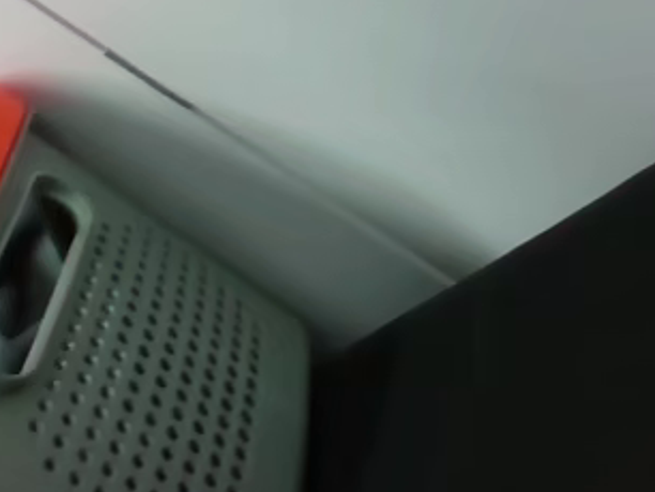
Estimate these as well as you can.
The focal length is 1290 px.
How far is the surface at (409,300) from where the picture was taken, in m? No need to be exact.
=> 0.59 m, roughly.
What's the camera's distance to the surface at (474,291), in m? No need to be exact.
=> I'd say 0.53 m.
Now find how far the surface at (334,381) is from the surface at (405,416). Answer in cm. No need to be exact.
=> ~8 cm
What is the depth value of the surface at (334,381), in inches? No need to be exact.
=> Roughly 23 in.
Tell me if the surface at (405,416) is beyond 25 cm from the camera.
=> yes
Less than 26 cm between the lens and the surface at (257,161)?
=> no
